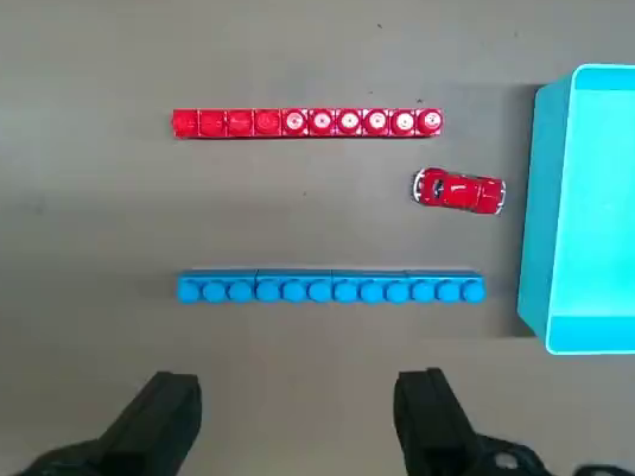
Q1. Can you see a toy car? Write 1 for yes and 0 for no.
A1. 1

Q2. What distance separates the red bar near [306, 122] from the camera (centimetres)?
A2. 52.8 centimetres.

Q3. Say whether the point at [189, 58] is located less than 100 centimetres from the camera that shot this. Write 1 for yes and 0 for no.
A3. 1

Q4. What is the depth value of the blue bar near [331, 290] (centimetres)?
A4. 57.2 centimetres.

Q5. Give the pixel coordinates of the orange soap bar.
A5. This image doesn't seem to have an orange soap bar in it.

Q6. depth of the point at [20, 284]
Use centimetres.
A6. 60.3 centimetres.

